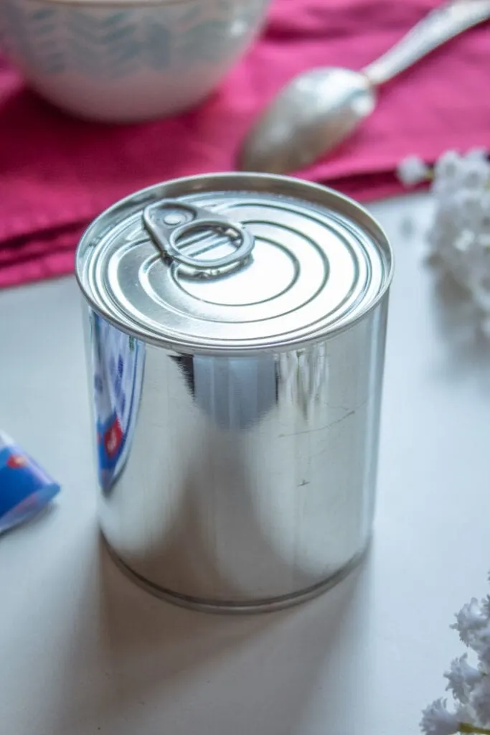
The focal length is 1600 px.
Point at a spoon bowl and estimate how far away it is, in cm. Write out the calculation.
Position in the image: (308, 120)
Opposite edges: (240, 166), (366, 77)
Apparent size = √((366 − 240)² + (166 − 77)²) = 154 px
Actual size ≈ 5.2 cm
Depth = focal length × actual size / apparent size = 1600 × 5.2 / 154 = 54.0 cm
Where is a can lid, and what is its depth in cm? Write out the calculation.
Position in the image: (233, 264)
Opposite edges: (77, 266), (392, 259)
Apparent size = √((392 − 77)² + (266 − 259)²) = 315 px
Actual size ≈ 7.3 cm
Depth = focal length × actual size / apparent size = 1600 × 7.3 / 315 = 37.1 cm
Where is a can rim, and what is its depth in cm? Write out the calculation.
Position in the image: (234, 185)
Opposite edges: (78, 250), (392, 253)
Apparent size = √((392 − 78)² + (253 − 250)²) = 314 px
Actual size ≈ 7.6 cm
Depth = focal length × actual size / apparent size = 1600 × 7.6 / 314 = 38.7 cm
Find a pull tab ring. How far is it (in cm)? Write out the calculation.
Position in the image: (191, 222)
Opposite edges: (143, 215), (250, 252)
Apparent size = √((250 − 143)² + (252 − 215)²) = 113 px
Actual size ≈ 2.7 cm
Depth = focal length × actual size / apparent size = 1600 × 2.7 / 113 = 38.2 cm
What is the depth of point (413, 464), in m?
0.421
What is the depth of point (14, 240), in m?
0.498
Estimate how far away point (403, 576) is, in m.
0.388
